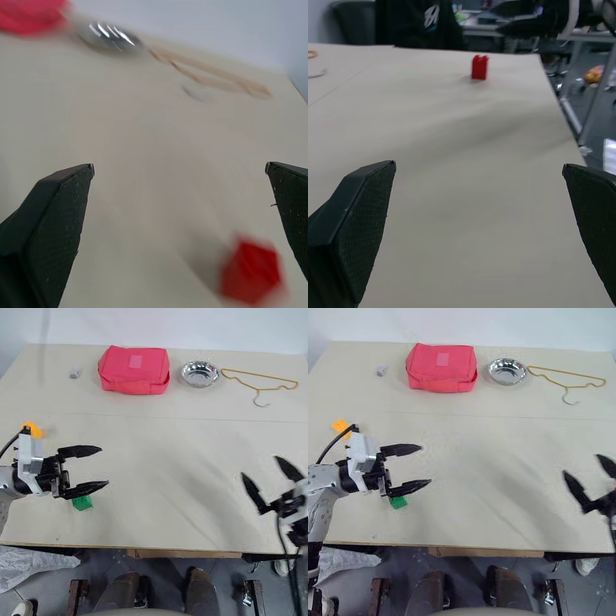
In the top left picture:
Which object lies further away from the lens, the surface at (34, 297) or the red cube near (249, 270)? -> The red cube near (249, 270)
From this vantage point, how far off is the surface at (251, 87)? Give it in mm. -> Approx. 553 mm
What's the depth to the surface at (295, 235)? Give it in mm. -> Approx. 80 mm
